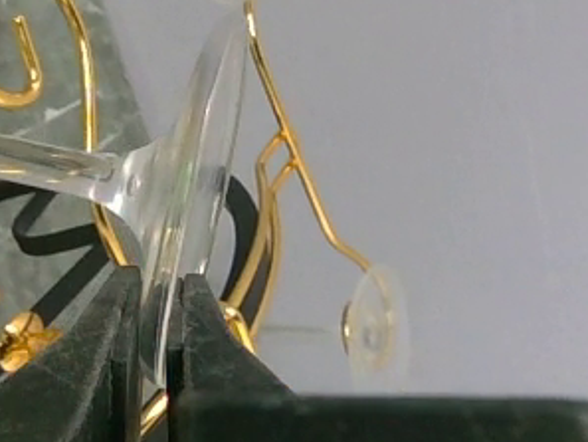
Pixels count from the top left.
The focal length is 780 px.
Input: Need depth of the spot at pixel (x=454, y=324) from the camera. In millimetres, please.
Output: Approx. 590 mm
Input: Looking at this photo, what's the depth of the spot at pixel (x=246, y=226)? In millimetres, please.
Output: Approx. 287 mm
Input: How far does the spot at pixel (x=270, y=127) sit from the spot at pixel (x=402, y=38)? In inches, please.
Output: Approx. 4.9 in
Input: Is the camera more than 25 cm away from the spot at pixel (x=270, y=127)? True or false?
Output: True
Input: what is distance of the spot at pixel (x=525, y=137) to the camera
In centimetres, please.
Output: Approx. 50.2 cm
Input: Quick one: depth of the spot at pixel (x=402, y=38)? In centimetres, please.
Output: Approx. 50.5 cm
